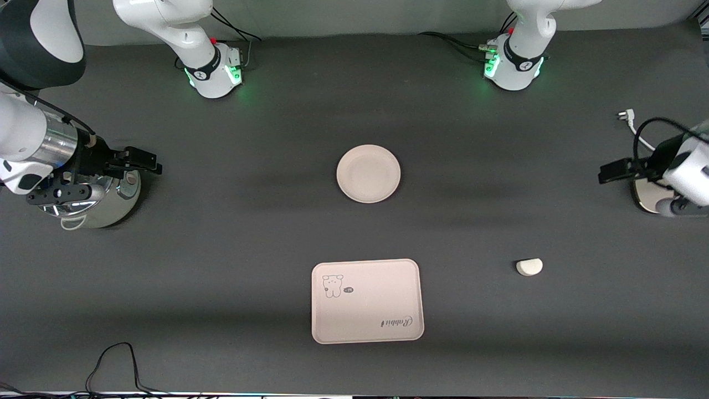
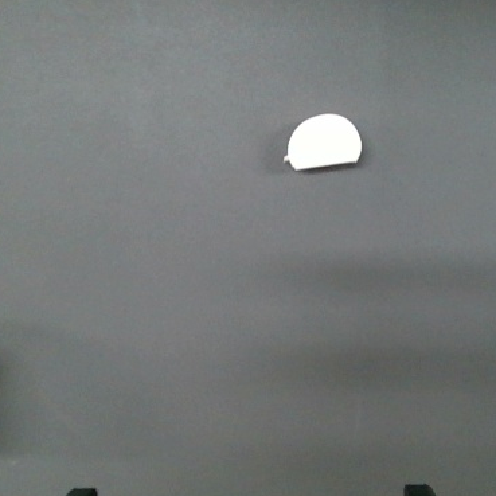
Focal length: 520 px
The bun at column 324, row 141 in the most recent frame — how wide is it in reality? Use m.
0.064 metres.

